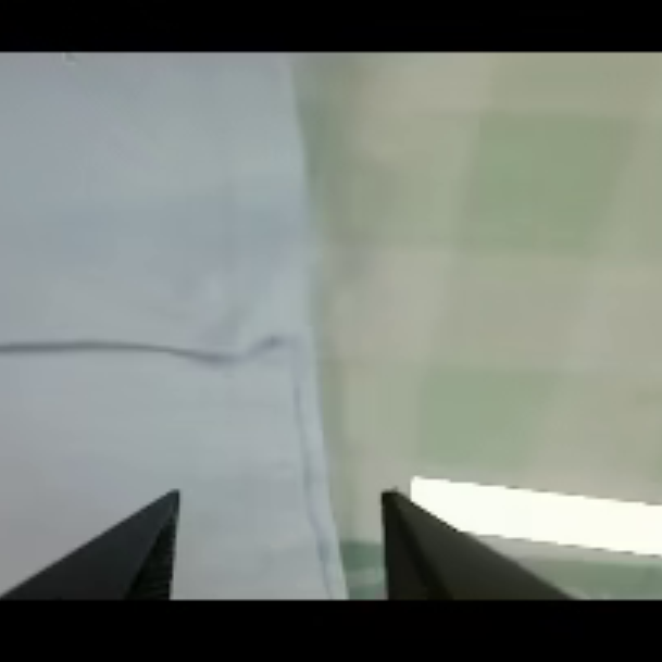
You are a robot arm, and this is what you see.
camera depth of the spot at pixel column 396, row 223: 0.23 metres
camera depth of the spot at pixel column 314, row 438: 0.26 metres
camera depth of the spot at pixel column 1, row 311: 0.24 metres
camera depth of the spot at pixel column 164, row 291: 0.24 metres
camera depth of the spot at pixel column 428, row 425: 0.26 metres
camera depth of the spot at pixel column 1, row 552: 0.29 metres
